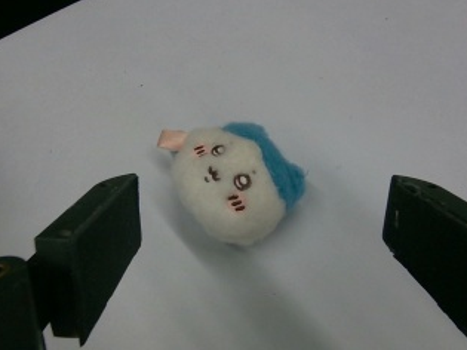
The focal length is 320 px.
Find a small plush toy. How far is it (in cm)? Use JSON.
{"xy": [239, 184], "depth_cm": 14.1}
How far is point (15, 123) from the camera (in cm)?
20.7
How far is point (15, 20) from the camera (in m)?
0.273
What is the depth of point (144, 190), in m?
0.179
